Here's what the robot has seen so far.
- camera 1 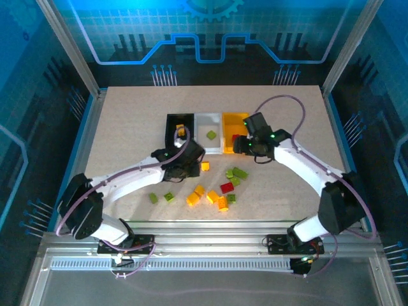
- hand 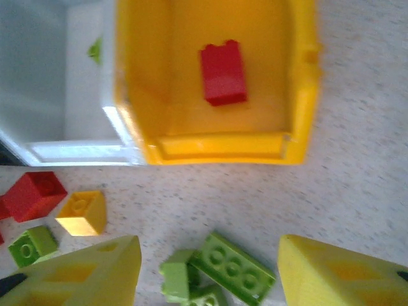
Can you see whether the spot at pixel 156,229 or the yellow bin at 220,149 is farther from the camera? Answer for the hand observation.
The spot at pixel 156,229.

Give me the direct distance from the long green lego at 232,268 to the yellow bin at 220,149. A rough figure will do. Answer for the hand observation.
4 inches.

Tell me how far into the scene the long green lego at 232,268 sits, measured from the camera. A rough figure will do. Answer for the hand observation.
8 inches.

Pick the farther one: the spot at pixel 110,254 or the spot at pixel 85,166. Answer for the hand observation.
The spot at pixel 85,166.

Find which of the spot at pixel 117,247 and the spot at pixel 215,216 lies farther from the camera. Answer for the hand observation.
The spot at pixel 215,216.

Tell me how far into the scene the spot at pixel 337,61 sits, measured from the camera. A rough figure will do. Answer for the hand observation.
8 inches.

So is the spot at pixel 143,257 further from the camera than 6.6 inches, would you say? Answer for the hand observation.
Yes.

